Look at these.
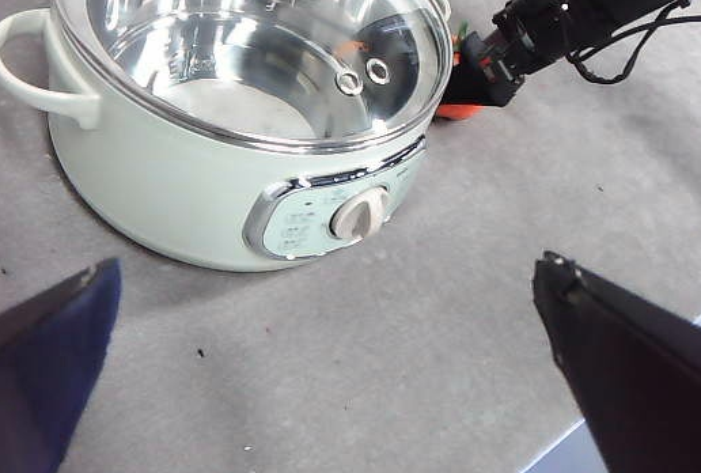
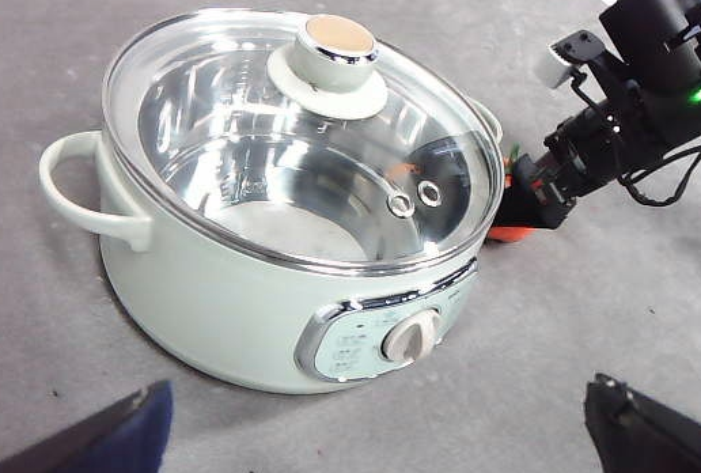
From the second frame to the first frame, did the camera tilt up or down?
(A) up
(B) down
B
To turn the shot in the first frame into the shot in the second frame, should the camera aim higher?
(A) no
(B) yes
B
